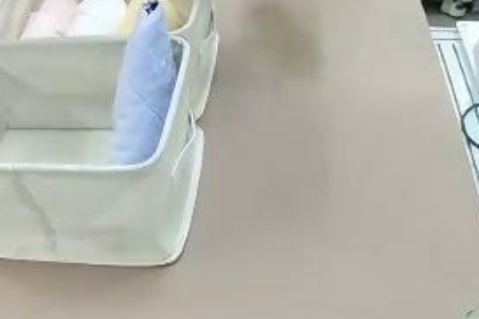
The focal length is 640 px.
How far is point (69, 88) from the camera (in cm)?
76.9
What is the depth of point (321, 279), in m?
0.623
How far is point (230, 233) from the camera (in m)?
0.673
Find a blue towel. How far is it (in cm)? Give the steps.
Position in the image: (146, 79)
Edges: (118, 78), (173, 91)
Apparent span = √((173 - 118)² + (91 - 78)²) = 57 px
True span ≈ 5.8 cm
Distance = focal length × true span / apparent span = 640 × 5.8 / 57 = 65.1 cm
